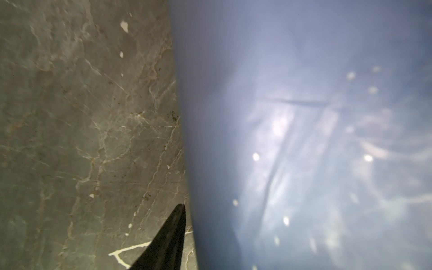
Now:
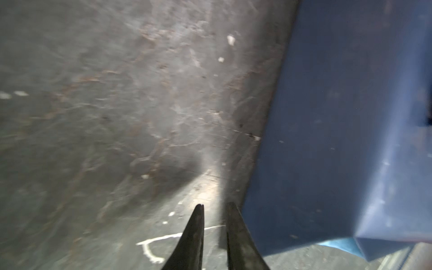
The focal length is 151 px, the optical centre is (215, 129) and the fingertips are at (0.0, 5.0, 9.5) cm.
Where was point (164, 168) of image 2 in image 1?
[106, 185]
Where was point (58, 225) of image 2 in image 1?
[43, 243]
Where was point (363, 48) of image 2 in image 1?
out of view
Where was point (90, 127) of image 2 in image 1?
[33, 164]
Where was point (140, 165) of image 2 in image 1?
[84, 186]
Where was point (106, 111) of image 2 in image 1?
[39, 148]
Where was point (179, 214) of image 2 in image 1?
[137, 225]
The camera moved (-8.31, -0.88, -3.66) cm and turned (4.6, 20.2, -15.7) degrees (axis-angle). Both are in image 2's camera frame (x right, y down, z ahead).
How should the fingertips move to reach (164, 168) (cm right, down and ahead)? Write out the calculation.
Same point in image 1: (106, 185)
Lens distortion: small
With the camera's turn undone = (106, 185) rotated by (-4.6, -20.2, 15.7) degrees = (-39, 172)
Parallax in x = -39 - 164 = -203 px
Pixels from centre = -39 - 215 = -254 px
Depth = (focal length · move right - pixels from centre · move ahead) / parallax = (151 · (-8.31) - (-254) · (-3.66)) / (-203) = (-1254.81 - 929.64) / (-203) = -2184.45 / (-203) = 10.8 cm
Right of the camera ≈ -3.7 cm
Down from the camera ≈ 2.6 cm
Offset = (right, down, depth) - fingertips = (-3.7, 2.6, 10.8) - (0.0, 5.0, 9.5) = (-3.7, -2.4, 1.3) cm
Is that point where the fingertips would close? no
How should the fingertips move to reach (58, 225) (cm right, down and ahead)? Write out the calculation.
Same point in image 1: (43, 243)
Lens distortion: small
With the camera's turn undone = (43, 243) rotated by (-4.6, -20.2, 15.7) degrees = (-293, 271)
Parallax in x = -293 - 58 = -351 px
Pixels from centre = -293 - 215 = -508 px
Depth = (focal length · move right - pixels from centre · move ahead) / parallax = (151 · (-8.31) - (-508) · (-3.66)) / (-351) = (-1254.81 - 1859.28) / (-351) = -3114.09 / (-351) = 8.9 cm
Right of the camera ≈ -9.2 cm
Down from the camera ≈ 5.3 cm
Offset = (right, down, depth) - fingertips = (-9.2, 5.3, 8.9) - (0.0, 5.0, 9.5) = (-9.2, 0.3, -0.6) cm
Is that point where the fingertips would close? no
